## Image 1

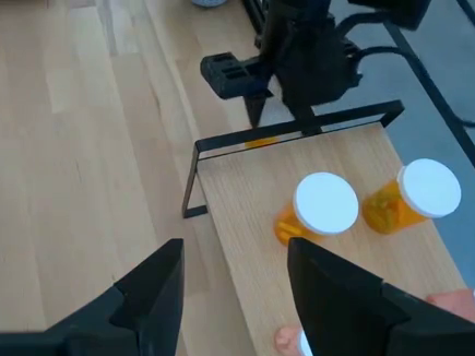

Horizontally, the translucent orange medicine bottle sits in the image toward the right.
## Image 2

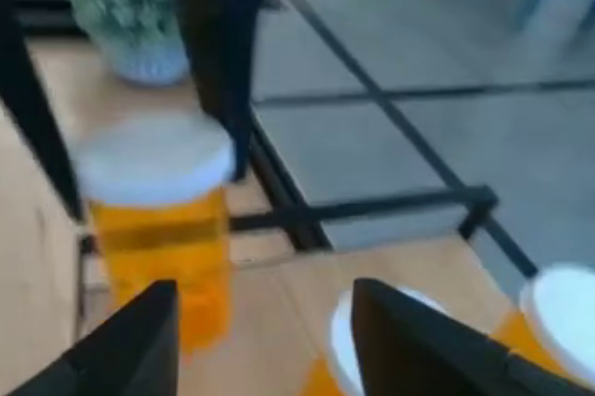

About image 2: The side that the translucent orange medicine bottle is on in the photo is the left.
